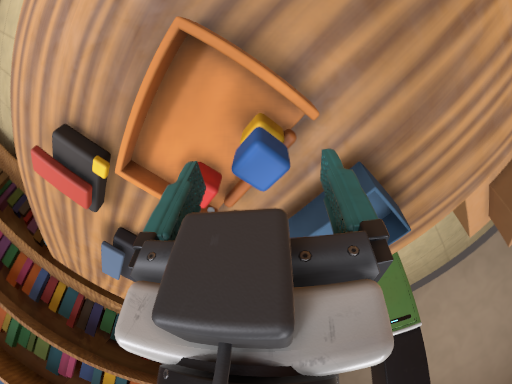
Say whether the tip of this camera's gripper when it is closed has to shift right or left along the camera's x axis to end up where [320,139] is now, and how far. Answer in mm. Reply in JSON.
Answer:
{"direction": "right", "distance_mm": 72}

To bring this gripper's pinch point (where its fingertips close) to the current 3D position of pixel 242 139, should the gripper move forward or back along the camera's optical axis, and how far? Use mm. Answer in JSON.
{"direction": "forward", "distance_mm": 30}

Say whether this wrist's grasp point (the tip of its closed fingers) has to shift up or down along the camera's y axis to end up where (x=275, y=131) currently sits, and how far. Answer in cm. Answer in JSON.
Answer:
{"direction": "up", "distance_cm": 3.8}

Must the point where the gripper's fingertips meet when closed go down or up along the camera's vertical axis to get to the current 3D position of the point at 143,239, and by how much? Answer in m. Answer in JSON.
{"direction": "down", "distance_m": 0.042}

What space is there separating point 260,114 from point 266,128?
0.94 inches

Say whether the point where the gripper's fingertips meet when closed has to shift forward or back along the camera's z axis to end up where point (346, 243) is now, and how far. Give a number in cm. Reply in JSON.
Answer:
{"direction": "back", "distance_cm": 9.0}

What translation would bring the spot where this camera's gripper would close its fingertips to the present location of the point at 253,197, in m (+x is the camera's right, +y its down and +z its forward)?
(-0.007, 0.025, 0.128)

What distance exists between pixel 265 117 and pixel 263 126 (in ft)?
0.063

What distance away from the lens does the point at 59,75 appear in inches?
6.12

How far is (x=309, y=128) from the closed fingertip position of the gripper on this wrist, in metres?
0.098

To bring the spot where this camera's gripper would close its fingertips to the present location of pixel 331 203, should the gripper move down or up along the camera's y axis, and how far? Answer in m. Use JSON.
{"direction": "down", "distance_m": 0.025}

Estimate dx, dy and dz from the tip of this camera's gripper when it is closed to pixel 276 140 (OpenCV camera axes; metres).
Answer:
(0.015, -0.027, 0.014)

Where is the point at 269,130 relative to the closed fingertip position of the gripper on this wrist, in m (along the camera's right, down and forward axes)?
(0.009, -0.038, 0.021)

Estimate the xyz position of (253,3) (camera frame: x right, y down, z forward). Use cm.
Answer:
(-0.2, -17.5, 13.2)

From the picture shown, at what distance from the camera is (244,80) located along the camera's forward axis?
0.178 meters

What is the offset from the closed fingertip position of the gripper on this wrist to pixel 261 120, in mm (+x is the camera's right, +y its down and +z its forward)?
(2, -47, 20)

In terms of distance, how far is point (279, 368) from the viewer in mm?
38

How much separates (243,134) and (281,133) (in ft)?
0.121

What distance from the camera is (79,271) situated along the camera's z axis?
2.047ft

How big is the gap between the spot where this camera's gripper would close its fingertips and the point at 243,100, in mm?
84
